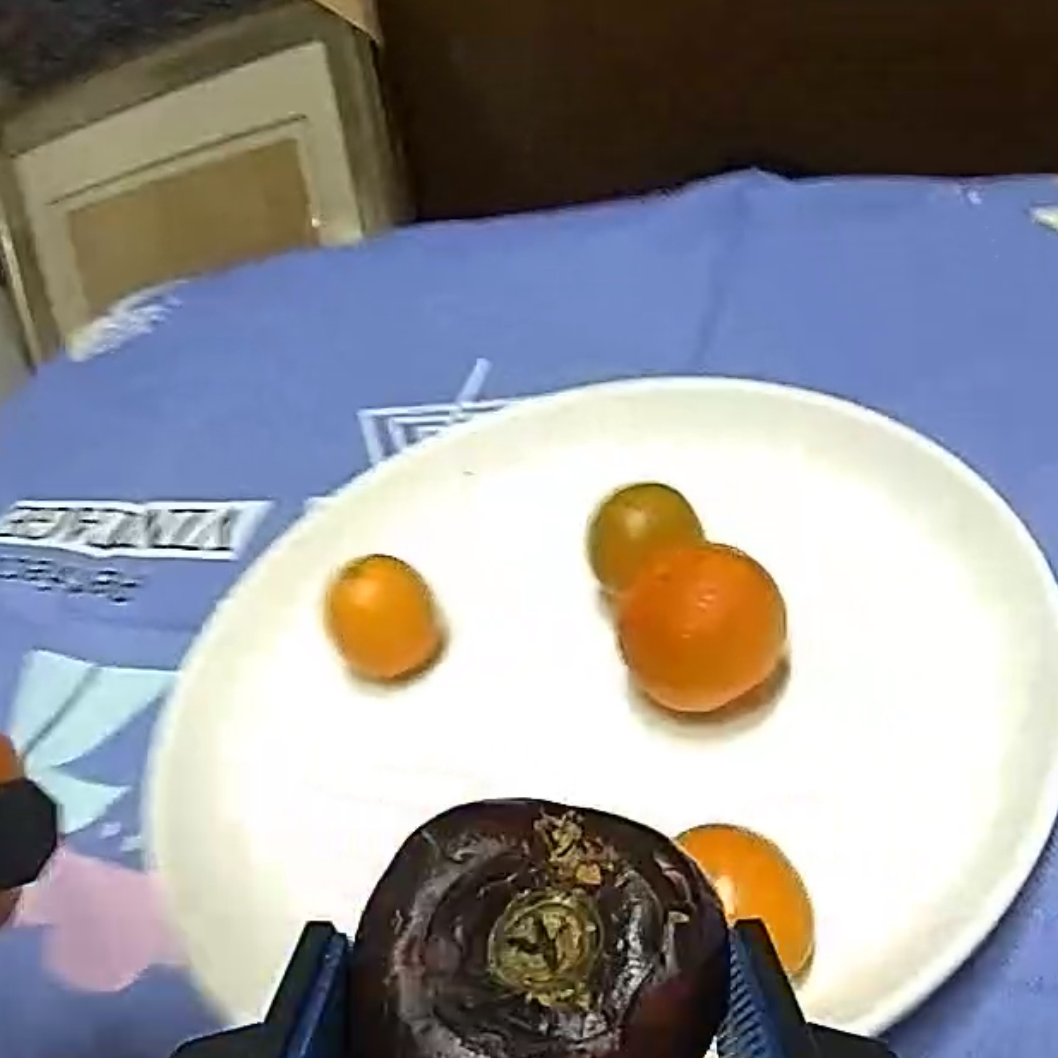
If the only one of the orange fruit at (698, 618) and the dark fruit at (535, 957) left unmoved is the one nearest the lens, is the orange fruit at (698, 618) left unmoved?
no
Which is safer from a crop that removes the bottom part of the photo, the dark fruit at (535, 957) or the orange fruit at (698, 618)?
the orange fruit
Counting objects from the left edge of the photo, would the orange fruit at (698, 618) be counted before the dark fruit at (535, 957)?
no
